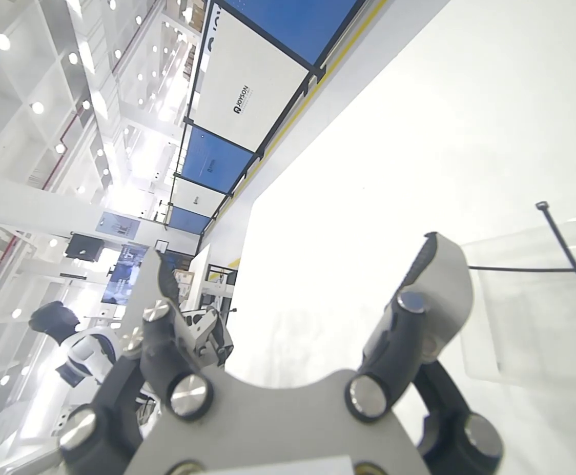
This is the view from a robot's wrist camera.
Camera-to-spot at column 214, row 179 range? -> 3.986 metres
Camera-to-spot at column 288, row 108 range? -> 2.701 metres
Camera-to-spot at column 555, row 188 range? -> 0.175 metres
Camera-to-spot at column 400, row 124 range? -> 0.333 metres
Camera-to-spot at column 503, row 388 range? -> 0.166 metres
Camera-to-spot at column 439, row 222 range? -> 0.244 metres
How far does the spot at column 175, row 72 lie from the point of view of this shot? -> 5.540 metres
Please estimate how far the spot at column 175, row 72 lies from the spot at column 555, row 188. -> 7.273 metres
